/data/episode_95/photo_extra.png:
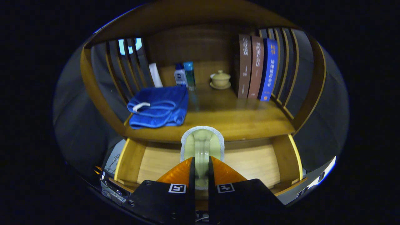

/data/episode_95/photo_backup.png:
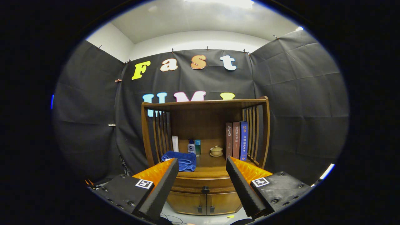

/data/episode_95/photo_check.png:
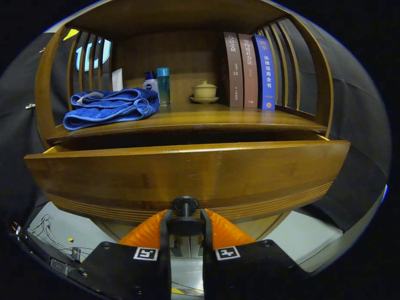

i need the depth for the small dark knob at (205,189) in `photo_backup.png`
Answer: approx. 35.6 cm
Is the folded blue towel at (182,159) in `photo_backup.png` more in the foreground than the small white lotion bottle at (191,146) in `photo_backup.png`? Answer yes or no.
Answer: yes
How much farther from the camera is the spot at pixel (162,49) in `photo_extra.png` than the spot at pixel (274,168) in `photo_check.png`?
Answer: 21.3 cm
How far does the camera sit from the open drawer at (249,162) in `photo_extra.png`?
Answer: approx. 26.9 cm
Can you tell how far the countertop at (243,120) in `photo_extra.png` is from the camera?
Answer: approx. 26.5 cm
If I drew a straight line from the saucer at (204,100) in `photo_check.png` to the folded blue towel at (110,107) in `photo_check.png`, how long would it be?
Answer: approx. 26.6 cm
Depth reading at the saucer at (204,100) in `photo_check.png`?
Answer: approx. 39.1 cm
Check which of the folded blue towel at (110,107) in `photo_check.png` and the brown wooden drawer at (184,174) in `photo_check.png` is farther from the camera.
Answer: the folded blue towel
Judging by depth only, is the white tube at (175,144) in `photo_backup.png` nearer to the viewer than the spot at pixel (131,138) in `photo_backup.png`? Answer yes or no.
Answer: yes
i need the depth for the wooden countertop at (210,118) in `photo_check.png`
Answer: approx. 19.7 cm
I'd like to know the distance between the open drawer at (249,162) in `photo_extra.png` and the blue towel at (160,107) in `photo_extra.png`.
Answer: approx. 33.3 cm
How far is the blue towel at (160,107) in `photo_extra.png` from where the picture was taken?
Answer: approx. 26.8 cm
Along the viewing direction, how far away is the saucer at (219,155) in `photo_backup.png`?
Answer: approx. 62.4 cm
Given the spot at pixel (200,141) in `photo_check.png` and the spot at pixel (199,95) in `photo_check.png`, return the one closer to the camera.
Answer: the spot at pixel (200,141) in `photo_check.png`
